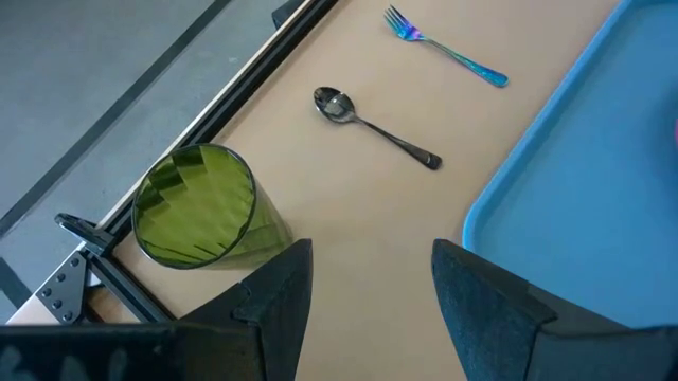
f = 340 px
Q: How much do the fingers need to go left or right to get in line with the fork (cm)? Count right as positive.
A: 7.3
Q: How much farther forward along the gripper's axis is the fork than the fingertips (cm)?
A: 40.1
Q: How far are the fingers' ends from the tray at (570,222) (cm)?
A: 32.8
Q: Compute the x-y correction (gripper frame, no approach) needed to point the gripper at the spoon. In cm, please. Use signs: + is right and down.
A: (-2.0, -1.3)
Q: How far away along the pointing direction is the spoon from the gripper fingertips (cm)?
A: 32.7
